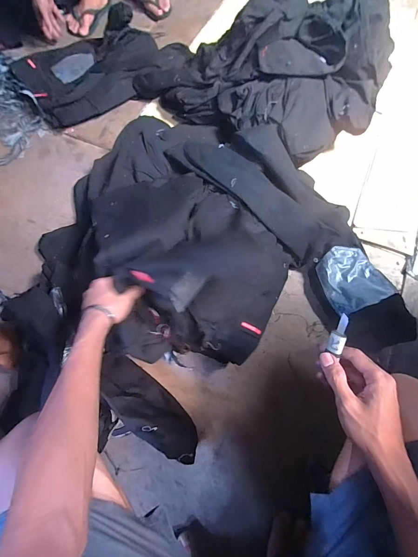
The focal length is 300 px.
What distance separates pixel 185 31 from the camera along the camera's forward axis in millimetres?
1178

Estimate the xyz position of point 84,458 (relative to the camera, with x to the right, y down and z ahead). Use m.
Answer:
(-0.133, 0.191, 0.317)

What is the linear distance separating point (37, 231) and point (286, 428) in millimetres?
838

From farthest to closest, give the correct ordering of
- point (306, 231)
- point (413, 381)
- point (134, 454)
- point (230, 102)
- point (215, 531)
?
1. point (230, 102)
2. point (306, 231)
3. point (134, 454)
4. point (215, 531)
5. point (413, 381)

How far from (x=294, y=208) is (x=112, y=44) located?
0.908 metres

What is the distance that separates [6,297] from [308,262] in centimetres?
79.6

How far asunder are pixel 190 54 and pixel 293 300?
0.989 m

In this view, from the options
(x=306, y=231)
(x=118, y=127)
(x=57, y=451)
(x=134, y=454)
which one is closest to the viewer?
(x=57, y=451)

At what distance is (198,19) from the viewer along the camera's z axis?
1207 millimetres

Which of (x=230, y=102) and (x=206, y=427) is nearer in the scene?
(x=206, y=427)

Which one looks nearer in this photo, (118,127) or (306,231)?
(306,231)

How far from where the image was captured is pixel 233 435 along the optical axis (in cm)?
67.1

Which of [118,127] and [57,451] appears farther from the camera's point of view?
[118,127]

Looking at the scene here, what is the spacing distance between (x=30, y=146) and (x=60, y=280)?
544 mm

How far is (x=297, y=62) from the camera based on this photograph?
0.874 metres

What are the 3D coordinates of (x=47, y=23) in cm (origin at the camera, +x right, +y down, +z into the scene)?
(-55.6, -87.8, 102.7)

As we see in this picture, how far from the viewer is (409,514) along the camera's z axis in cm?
29.5

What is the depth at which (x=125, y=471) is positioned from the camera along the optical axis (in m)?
0.643

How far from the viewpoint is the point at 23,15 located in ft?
3.682

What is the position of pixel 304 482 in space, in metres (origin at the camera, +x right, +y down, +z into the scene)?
(0.197, 0.421, 0.616)

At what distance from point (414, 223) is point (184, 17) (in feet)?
3.908

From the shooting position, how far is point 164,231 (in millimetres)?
618

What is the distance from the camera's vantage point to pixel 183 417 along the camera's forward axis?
25.11 inches
